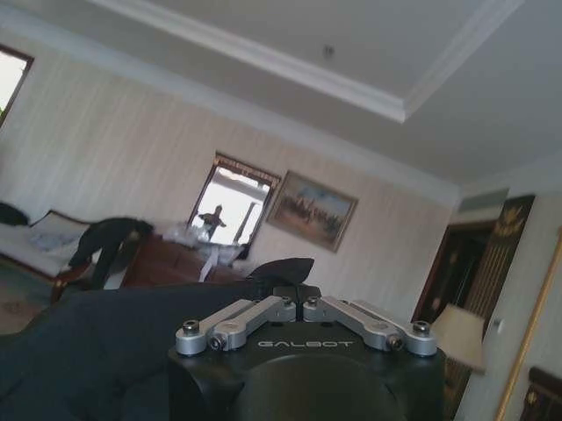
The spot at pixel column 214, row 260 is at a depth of three hundred ten centimetres.
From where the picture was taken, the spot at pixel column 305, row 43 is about two hundred forty-two centimetres away.
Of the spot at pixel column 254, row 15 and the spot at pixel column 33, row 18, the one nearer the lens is the spot at pixel column 254, row 15.
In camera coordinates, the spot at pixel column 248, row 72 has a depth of two hundred ninety-seven centimetres.
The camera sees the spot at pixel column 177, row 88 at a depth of three hundred seventy-nine centimetres.
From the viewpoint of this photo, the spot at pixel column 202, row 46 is two hundred eighty-two centimetres away.
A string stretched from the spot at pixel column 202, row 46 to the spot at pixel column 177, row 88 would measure one hundred nine centimetres.
